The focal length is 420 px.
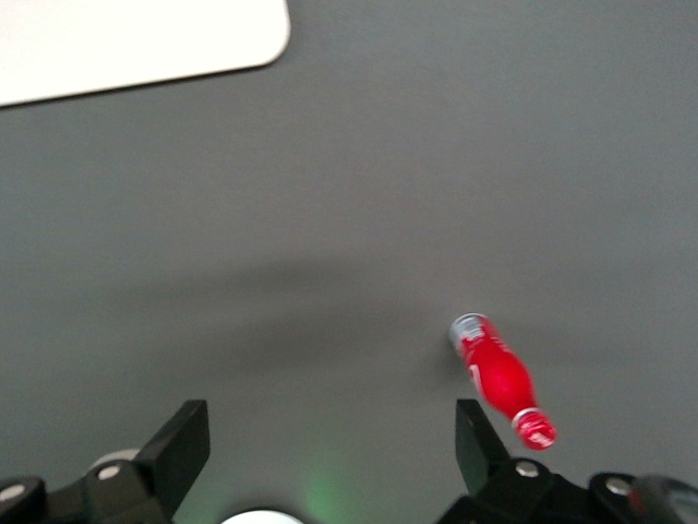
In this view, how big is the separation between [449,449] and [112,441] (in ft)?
1.412

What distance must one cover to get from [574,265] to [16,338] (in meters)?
0.643

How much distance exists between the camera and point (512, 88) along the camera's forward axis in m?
0.426

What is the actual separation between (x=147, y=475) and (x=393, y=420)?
468mm

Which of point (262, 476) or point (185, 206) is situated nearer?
point (185, 206)

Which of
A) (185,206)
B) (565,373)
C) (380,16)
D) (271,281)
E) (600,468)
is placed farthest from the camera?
(600,468)

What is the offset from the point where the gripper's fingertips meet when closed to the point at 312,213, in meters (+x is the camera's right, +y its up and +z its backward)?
(-0.034, 0.106, -0.295)

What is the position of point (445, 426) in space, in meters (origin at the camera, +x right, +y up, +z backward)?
(0.120, -0.214, -0.547)

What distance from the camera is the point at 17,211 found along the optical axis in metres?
0.425

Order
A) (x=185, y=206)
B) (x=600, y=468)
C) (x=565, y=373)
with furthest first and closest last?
(x=600, y=468), (x=565, y=373), (x=185, y=206)

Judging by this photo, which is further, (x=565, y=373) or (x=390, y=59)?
(x=565, y=373)

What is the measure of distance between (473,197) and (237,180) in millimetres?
253

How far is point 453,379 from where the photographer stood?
52.6cm

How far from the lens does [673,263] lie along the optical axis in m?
0.502

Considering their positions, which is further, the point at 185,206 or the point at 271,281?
the point at 271,281

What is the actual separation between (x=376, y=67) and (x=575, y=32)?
20.2cm

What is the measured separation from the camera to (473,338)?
452 mm

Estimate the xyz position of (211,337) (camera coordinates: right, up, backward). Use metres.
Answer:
(-0.165, -0.087, -0.484)

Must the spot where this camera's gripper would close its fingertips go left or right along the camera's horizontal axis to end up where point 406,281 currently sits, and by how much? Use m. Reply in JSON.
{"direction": "right", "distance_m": 0.069}

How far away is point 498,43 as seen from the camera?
412 millimetres

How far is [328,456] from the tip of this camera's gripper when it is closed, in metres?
0.443

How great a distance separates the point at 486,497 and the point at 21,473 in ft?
2.151

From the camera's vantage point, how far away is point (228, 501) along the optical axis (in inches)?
21.97

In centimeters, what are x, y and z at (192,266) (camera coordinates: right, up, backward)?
(-17.6, -0.5, -45.7)

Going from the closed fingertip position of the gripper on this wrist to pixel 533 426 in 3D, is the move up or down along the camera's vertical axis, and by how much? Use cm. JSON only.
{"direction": "down", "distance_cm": 7.6}

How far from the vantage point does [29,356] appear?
0.474m

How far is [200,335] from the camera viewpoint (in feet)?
1.583
